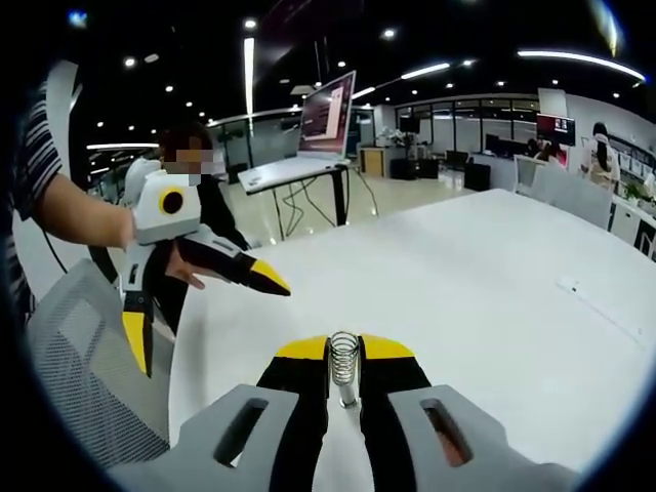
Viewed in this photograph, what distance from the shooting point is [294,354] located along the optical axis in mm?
85

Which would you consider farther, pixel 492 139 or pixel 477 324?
pixel 492 139

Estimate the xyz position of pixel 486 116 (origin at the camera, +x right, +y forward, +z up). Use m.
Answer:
(3.426, 3.424, 2.894)

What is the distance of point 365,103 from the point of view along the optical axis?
4956 millimetres

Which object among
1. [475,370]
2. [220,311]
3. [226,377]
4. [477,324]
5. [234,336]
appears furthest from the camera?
[220,311]

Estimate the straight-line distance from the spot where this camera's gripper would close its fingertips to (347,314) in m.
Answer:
0.148

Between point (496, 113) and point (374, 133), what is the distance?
10.619ft

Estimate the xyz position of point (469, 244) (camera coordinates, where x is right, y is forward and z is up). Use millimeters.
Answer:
(280, 393, -2)

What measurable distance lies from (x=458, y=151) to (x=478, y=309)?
17.069 feet

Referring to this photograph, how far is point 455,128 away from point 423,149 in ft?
3.254

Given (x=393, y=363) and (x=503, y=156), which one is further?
(x=503, y=156)

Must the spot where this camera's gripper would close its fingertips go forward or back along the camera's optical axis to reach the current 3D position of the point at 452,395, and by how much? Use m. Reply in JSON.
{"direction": "back", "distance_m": 0.077}

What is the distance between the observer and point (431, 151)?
471.9 centimetres

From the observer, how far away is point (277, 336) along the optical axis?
24.3 cm

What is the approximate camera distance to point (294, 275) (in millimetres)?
364

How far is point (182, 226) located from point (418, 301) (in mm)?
300

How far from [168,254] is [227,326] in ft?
0.433

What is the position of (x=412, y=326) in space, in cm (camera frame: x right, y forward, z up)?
(9.2, 23.6, -10.0)

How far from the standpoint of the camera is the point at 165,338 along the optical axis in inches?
8.53

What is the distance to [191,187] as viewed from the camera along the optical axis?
17.1 centimetres

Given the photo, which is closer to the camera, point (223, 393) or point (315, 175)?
point (223, 393)

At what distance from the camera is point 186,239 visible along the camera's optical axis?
191 millimetres

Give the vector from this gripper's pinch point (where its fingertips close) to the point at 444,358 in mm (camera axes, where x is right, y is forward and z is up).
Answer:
(111, 61, -60)

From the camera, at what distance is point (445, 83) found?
3.727 metres

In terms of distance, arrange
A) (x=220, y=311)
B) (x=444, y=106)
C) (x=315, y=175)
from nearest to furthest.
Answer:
(x=220, y=311) → (x=315, y=175) → (x=444, y=106)

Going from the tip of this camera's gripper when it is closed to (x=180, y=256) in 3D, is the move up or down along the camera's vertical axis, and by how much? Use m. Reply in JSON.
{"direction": "up", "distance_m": 0.047}

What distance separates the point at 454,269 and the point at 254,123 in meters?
5.584
